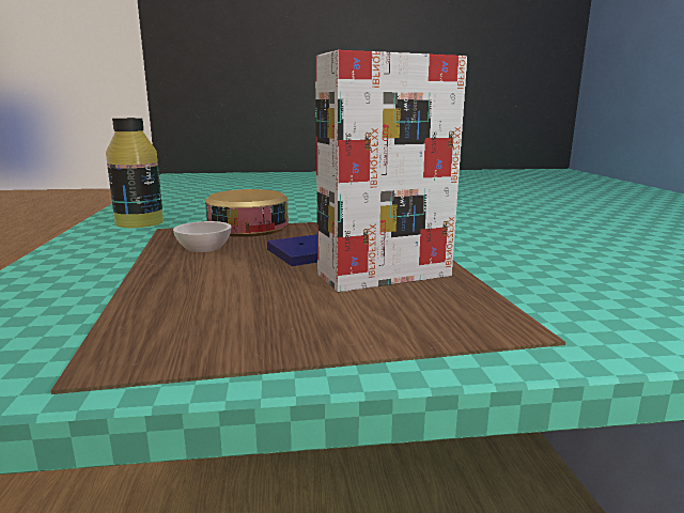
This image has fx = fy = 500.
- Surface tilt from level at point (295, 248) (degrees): 0
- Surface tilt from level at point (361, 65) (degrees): 90
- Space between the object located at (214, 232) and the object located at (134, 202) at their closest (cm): 10
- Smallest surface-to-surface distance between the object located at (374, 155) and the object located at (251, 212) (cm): 13
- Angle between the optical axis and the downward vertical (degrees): 73
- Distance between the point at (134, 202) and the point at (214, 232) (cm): 15
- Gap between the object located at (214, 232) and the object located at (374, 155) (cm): 11
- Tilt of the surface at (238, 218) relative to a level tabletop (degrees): 90
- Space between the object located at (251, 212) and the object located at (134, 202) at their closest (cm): 6
